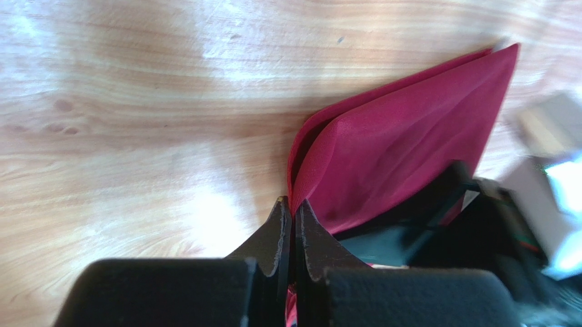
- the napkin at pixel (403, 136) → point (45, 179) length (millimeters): 195
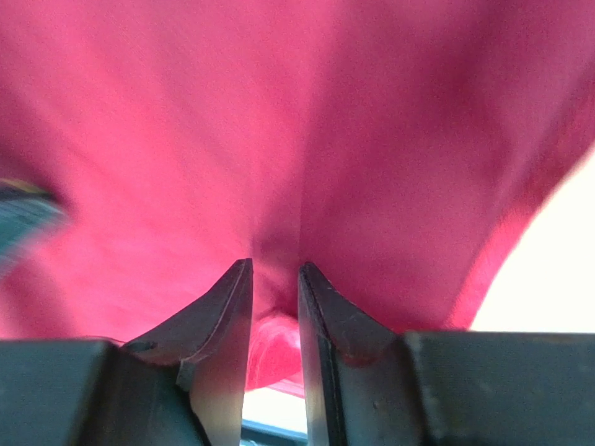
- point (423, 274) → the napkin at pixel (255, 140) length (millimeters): 73
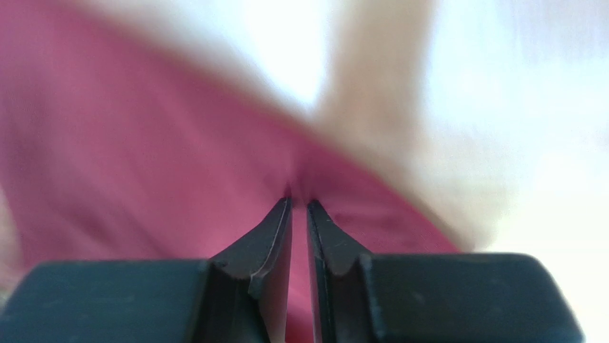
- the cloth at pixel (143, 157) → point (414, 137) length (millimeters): 133
